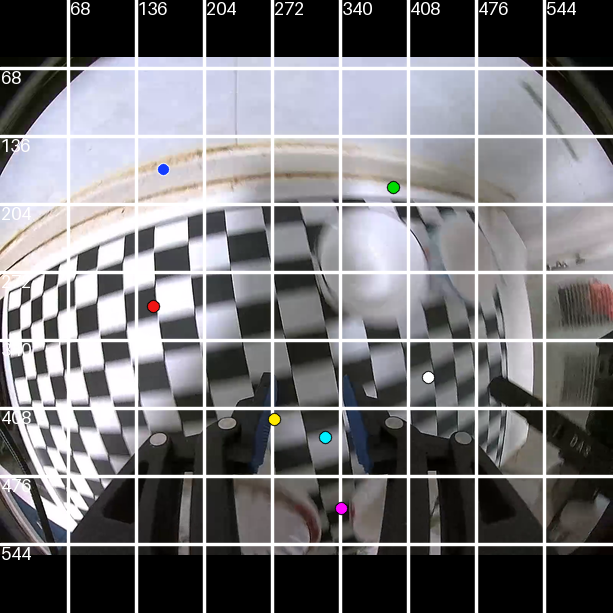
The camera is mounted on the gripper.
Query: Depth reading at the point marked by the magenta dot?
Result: around 221 mm
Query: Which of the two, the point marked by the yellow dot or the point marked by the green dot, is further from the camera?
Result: the point marked by the green dot
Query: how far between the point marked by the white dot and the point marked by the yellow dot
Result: around 190 mm
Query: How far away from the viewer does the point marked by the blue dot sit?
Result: around 191 mm
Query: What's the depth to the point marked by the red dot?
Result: around 202 mm
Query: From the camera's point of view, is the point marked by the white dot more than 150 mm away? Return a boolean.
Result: true
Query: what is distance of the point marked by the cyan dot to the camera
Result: around 226 mm
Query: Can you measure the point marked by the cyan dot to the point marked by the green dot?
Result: around 328 mm
